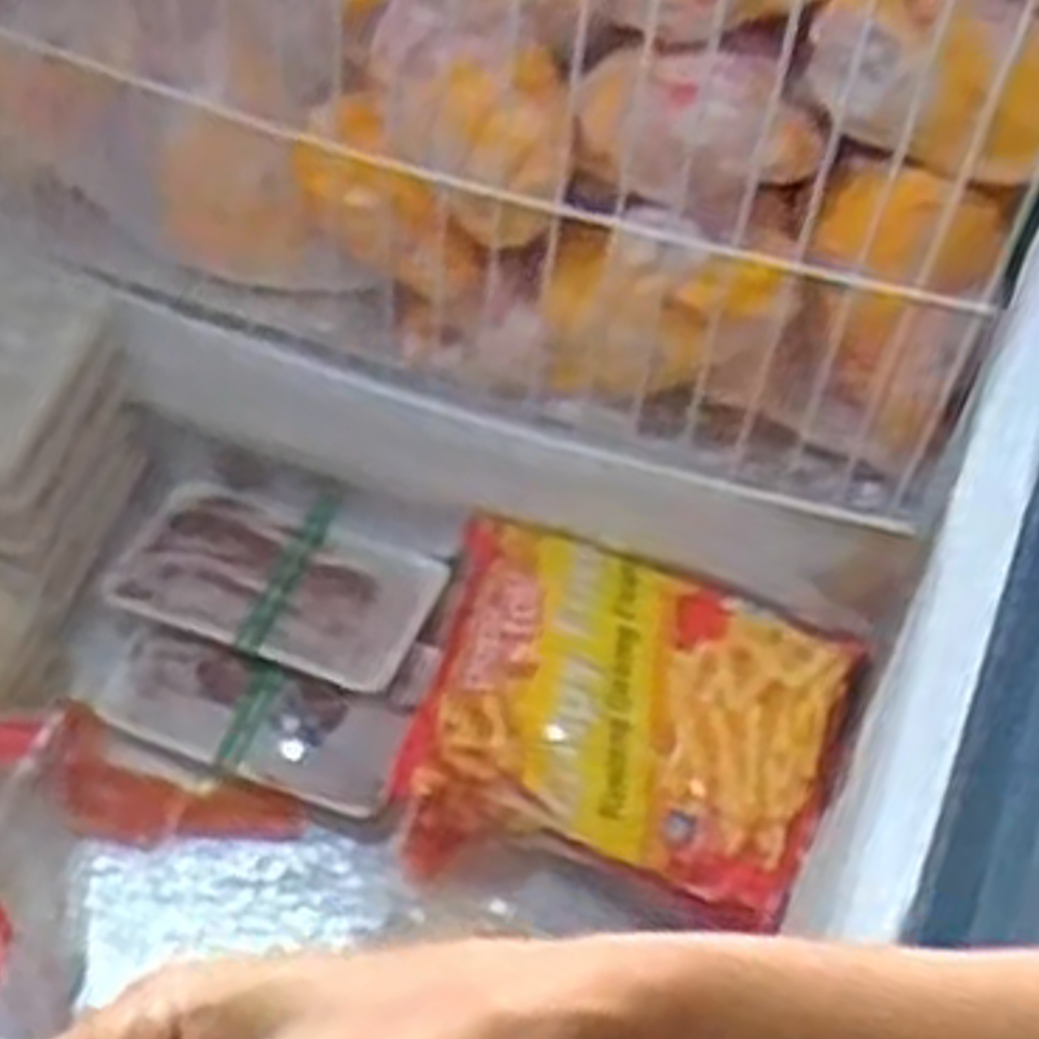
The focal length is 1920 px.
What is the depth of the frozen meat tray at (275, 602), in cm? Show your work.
Opposite edges: (138, 525), (425, 631)
Physical size ~ 21.5 cm
Apparent size = sqrt((425 - 138)**2 + (631 - 525)**2) = 306 px
Distance from the camera = focal length * physical size / apparent size = 1920 * 21.5 / 306 = 134.9 cm
